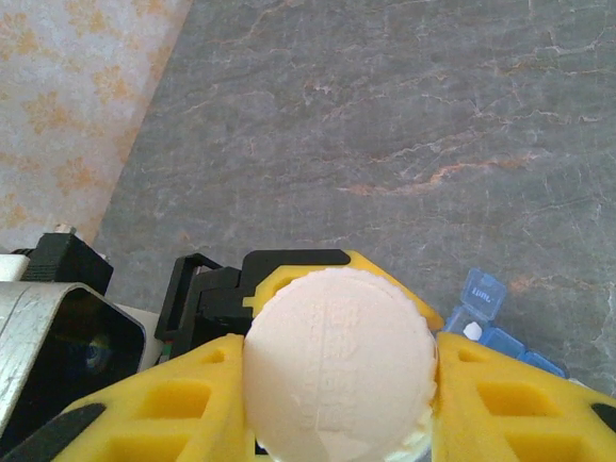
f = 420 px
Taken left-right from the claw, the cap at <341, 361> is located 1 millimetre to the left.
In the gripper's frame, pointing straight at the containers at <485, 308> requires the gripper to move down.
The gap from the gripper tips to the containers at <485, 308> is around 234 millimetres.
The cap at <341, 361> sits 82 millimetres from the camera.
